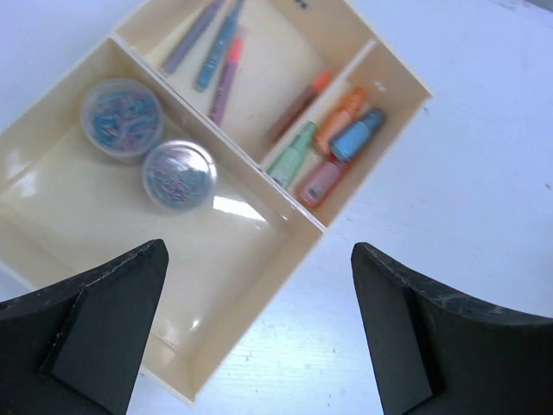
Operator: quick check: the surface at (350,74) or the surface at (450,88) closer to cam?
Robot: surface at (350,74)
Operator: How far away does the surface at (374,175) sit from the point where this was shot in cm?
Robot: 37.3
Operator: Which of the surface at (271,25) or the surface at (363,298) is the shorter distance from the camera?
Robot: surface at (363,298)
